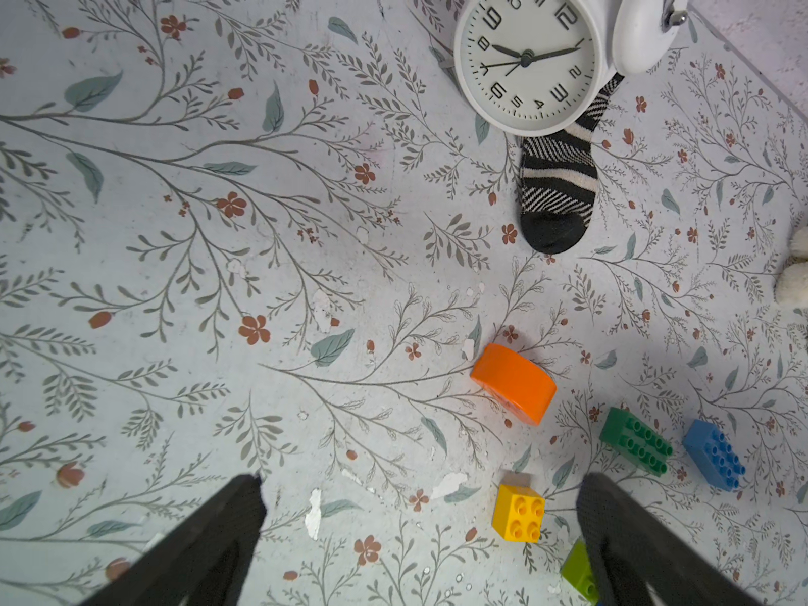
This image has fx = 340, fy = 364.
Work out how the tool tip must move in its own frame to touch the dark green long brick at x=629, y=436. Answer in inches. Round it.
Measured from the fingertips in the tool frame, the dark green long brick at x=629, y=436 lies 7 in right, 6 in down and 6 in forward.

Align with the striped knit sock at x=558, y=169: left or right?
I'm going with right.

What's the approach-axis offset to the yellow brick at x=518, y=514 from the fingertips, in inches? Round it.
Looks like 4 in.

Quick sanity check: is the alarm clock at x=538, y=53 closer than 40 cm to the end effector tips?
Yes

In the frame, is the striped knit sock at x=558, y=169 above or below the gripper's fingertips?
In the frame, the striped knit sock at x=558, y=169 is above the gripper's fingertips.

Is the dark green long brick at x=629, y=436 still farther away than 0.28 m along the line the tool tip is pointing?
No

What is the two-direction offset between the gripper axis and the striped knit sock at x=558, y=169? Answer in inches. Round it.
The sideways and vertical offset from the gripper's axis to the striped knit sock at x=558, y=169 is 4 in right and 2 in up.

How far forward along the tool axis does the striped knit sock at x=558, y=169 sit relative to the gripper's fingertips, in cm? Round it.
Looks like 24 cm.

